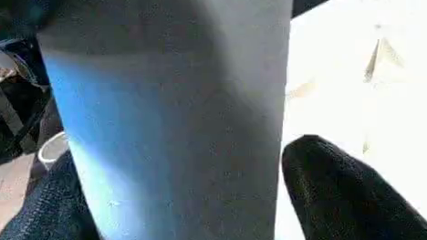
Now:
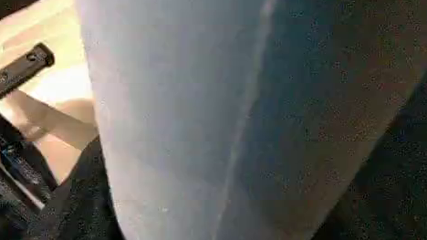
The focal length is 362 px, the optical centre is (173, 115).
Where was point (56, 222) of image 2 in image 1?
on the gripper
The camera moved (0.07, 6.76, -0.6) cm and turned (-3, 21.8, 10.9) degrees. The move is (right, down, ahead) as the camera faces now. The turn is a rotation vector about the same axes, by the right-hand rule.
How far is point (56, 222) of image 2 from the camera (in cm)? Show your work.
Match in image 1: it moves with the camera, so can't triangulate
Depth ≈ 7.7 cm
